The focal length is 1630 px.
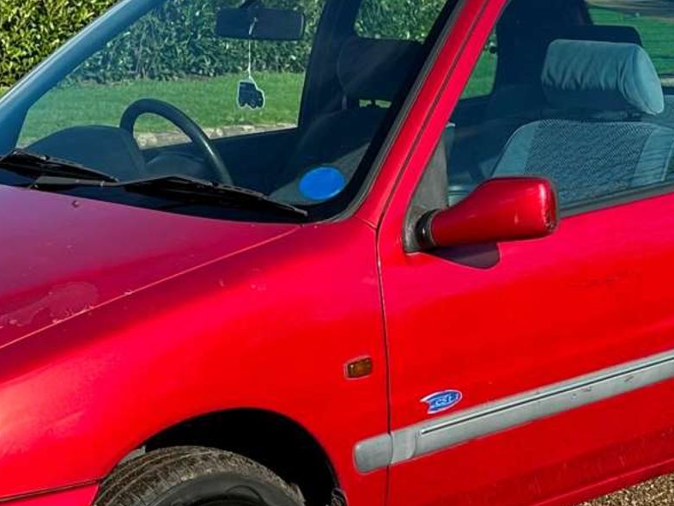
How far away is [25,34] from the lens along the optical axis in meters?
17.5

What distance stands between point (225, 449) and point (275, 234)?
1.65 ft

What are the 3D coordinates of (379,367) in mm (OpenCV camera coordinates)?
(95, 260, 3708)

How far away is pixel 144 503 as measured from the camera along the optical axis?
3262 millimetres

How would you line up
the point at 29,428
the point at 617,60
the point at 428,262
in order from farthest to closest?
the point at 617,60
the point at 428,262
the point at 29,428

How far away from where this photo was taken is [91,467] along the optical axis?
321cm

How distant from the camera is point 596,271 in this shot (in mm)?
4157

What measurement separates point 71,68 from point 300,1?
717 mm

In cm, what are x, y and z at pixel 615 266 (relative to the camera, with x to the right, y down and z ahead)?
(71, 4, 420)

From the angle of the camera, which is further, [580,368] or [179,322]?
[580,368]

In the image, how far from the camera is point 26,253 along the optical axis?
3.64m

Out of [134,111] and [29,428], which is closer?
[29,428]

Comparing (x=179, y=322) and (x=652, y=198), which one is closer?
(x=179, y=322)

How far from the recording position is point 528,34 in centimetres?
438

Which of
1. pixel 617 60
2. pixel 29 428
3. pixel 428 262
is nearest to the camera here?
pixel 29 428

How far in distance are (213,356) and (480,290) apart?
0.80 metres

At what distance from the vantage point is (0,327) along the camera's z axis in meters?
3.29

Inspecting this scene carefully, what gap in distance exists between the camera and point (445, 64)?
13.3ft

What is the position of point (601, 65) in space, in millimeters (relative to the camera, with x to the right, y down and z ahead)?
(723, -512, 4522)

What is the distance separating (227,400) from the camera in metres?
3.41

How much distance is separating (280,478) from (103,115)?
1.39m

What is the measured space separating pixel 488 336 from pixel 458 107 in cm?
57

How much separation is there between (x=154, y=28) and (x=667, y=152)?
1.52m
